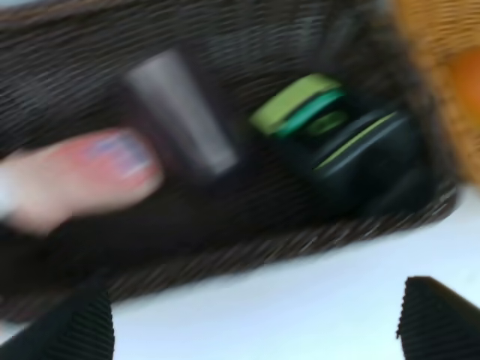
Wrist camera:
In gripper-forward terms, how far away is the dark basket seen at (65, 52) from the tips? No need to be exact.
206 mm
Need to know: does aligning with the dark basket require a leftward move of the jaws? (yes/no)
Yes
